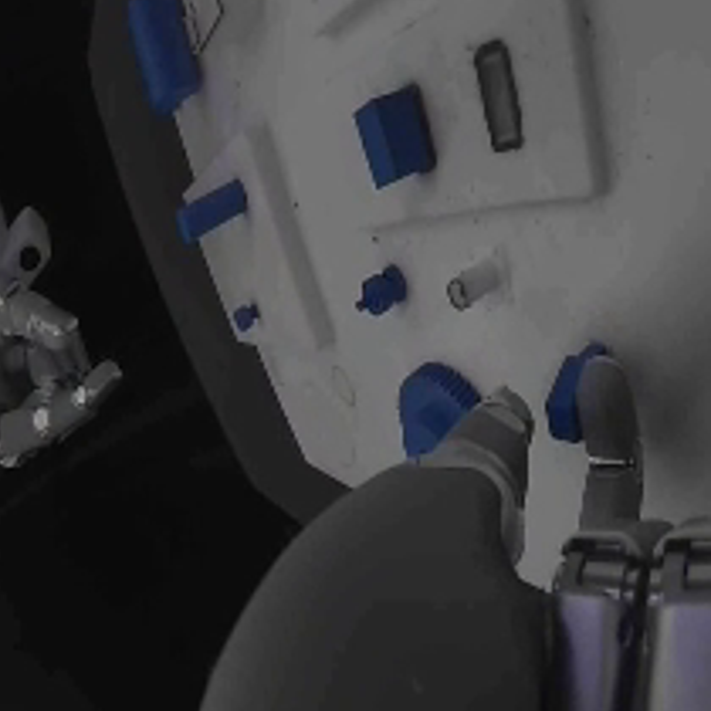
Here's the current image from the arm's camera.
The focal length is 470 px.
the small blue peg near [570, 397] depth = 4.6in
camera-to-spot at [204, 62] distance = 11.3in
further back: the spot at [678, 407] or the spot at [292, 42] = the spot at [292, 42]
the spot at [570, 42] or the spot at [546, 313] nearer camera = the spot at [570, 42]
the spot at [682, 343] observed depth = 4.2in
